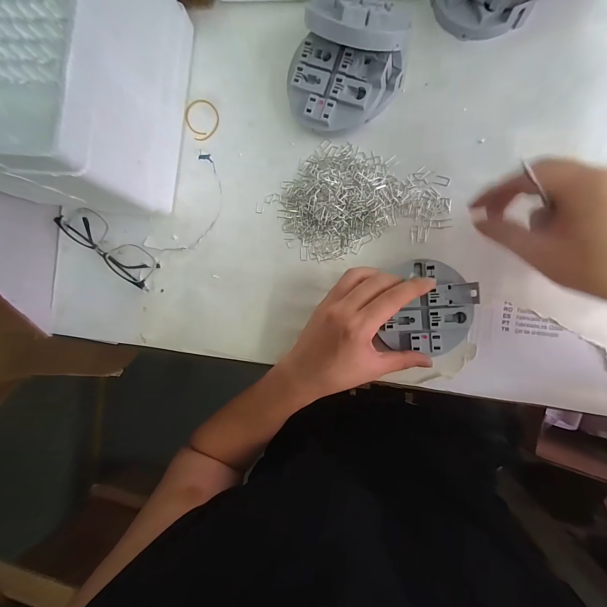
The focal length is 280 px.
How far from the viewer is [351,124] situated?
303mm

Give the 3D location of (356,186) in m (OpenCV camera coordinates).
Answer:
(0.057, -0.128, 0.310)

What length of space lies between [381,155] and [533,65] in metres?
0.171

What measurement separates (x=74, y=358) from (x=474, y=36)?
762mm

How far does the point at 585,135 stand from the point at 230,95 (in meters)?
0.389

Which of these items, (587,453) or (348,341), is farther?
(587,453)

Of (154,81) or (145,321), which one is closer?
(154,81)

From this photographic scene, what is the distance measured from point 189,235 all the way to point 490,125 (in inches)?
14.13

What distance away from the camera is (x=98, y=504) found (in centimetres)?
102.3

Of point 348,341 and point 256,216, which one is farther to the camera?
point 256,216

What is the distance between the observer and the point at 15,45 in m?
0.221

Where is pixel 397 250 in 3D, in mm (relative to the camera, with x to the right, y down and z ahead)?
(105, -60, 319)

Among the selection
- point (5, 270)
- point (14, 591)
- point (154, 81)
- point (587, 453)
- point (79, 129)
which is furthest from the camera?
point (587, 453)

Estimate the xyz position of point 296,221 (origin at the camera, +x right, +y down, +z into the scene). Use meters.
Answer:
(-0.009, -0.096, 0.330)

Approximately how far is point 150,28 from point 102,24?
7.1 centimetres

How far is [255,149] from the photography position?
34.1 centimetres

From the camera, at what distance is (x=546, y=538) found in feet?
1.561

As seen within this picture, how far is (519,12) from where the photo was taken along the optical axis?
10.96 inches

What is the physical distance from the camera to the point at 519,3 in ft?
0.899

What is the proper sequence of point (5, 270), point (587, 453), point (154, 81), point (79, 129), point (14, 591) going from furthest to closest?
point (587, 453) > point (14, 591) > point (5, 270) > point (154, 81) > point (79, 129)

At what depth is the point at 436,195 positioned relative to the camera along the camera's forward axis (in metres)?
0.309

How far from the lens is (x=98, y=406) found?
4.097ft

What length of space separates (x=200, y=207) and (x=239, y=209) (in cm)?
4.9
